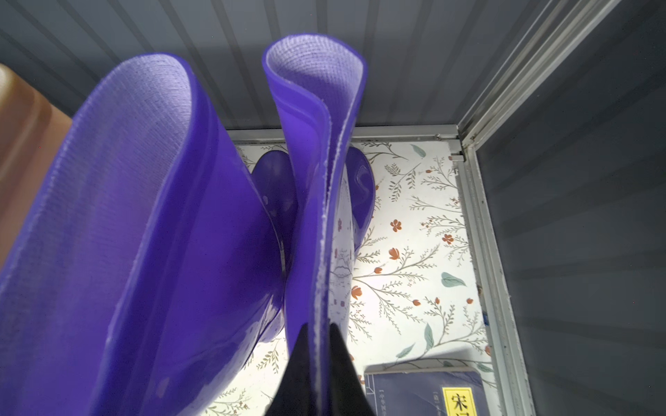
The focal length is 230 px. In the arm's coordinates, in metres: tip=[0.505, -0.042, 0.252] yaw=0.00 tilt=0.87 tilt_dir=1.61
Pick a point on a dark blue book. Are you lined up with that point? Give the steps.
Dark blue book: pixel (428, 392)
Spot straight below the gripper: (330, 319)
Error right in the image ≈ 0.114 m
Error up in the image ≈ -0.069 m
Image right, in the arm's axes = (cos(yaw), sin(yaw)) = (cos(0.00), sin(0.00)) = (1.000, 0.000)
Image up, in the arm's axes = (-sin(yaw), cos(yaw)) = (0.000, 1.000)
Move = error right · image right + error up · image up = 0.114 · (1.000, 0.000) + (-0.069) · (0.000, 1.000) = (0.114, -0.069) m
Goal = tip + move = (0.505, -0.042) + (0.114, -0.069) = (0.619, -0.111) m
Length of the move = √(0.114² + (-0.069)²) = 0.133 m
Lined up (within 0.02 m)? 0.133 ≥ 0.02, so no
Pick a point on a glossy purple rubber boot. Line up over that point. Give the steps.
Glossy purple rubber boot: pixel (142, 298)
Spot straight below the gripper: (330, 319)
Error right in the image ≈ -0.057 m
Error up in the image ≈ 0.012 m
Image right, in the arm's axes = (cos(yaw), sin(yaw)) = (cos(0.00), sin(0.00)) = (1.000, 0.000)
Image up, in the arm's axes = (-sin(yaw), cos(yaw)) = (0.000, 1.000)
Move = error right · image right + error up · image up = -0.057 · (1.000, 0.000) + 0.012 · (0.000, 1.000) = (-0.057, 0.012) m
Goal = tip + move = (0.505, -0.042) + (-0.057, 0.012) = (0.448, -0.030) m
Length of the move = √((-0.057)² + 0.012²) = 0.058 m
Already lined up (within 0.02 m)? 0.058 ≥ 0.02, so no
